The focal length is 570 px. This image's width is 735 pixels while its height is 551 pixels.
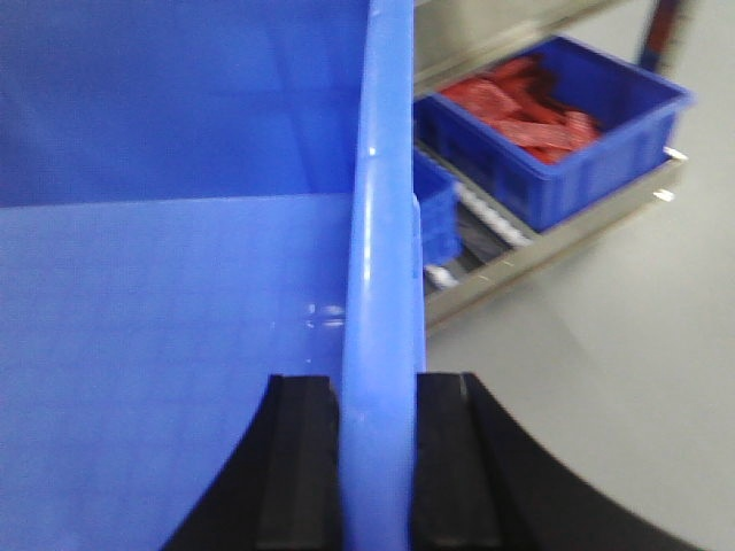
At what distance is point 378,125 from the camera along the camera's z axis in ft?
0.627

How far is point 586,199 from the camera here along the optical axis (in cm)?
109.6

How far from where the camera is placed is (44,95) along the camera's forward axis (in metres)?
0.316

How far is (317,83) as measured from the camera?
0.299 meters

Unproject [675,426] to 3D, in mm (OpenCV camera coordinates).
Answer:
(633, 348, 1174)

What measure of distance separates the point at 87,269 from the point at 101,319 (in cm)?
3.7

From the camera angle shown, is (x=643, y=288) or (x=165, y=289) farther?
(x=643, y=288)

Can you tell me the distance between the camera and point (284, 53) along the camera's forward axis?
0.283 m

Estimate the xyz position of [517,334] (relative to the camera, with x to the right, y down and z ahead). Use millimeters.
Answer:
(355, 184, 1342)

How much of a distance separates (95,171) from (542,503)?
349mm

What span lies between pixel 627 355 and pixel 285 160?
46.08 inches

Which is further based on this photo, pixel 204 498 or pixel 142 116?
pixel 142 116

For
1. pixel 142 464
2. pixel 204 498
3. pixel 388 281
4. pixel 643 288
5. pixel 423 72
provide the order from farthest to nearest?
pixel 643 288, pixel 423 72, pixel 142 464, pixel 388 281, pixel 204 498

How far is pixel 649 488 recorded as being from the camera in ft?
3.617

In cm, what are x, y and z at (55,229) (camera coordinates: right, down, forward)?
(-19.4, -1.7, 35.7)

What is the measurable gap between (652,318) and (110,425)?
52.01 inches

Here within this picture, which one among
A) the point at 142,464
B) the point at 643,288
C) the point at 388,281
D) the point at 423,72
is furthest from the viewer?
the point at 643,288

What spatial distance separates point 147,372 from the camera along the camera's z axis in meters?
0.306

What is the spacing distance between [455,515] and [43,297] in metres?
0.327

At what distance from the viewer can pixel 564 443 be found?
1173mm

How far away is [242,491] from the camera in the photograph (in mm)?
81

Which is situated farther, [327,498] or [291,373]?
[291,373]

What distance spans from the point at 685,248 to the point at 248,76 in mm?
1466
